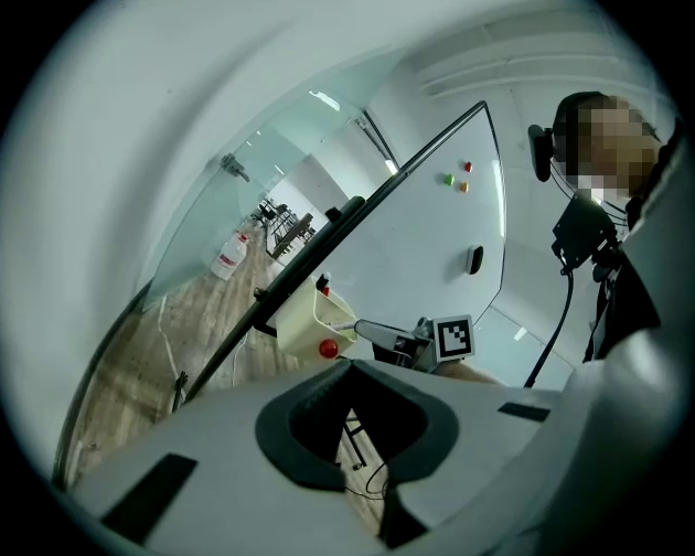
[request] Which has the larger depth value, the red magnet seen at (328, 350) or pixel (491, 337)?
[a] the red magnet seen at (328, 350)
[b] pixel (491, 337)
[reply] [b]
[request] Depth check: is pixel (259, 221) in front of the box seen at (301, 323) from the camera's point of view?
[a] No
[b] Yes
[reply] [a]
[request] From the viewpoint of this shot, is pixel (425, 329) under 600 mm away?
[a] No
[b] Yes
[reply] [b]
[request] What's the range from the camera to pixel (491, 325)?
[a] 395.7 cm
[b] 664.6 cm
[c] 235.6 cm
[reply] [c]
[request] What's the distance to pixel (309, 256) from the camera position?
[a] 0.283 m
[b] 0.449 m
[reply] [a]
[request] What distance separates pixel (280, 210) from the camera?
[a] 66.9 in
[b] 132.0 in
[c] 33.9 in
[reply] [b]
